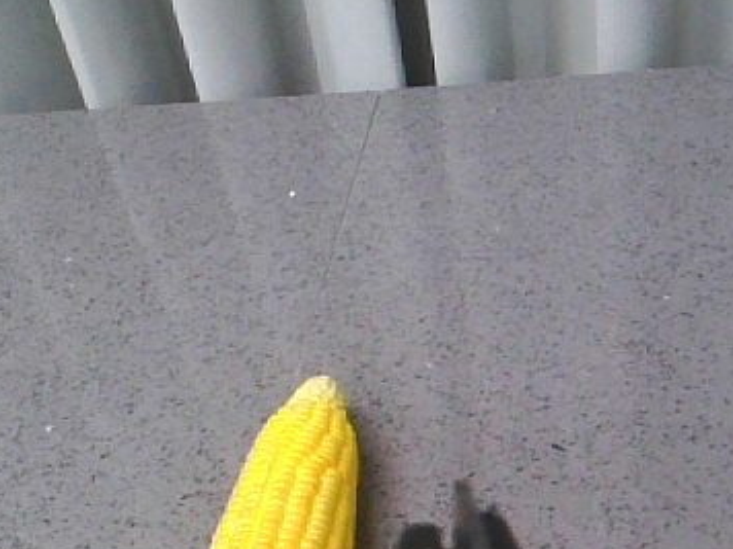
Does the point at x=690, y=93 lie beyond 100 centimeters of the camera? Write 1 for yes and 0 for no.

0

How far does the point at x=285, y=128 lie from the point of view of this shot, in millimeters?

roughly 695 millimeters

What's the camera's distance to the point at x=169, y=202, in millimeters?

roughly 632 millimeters

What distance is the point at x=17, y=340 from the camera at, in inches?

roughly 21.1 inches

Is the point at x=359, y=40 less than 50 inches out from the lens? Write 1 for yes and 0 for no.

1

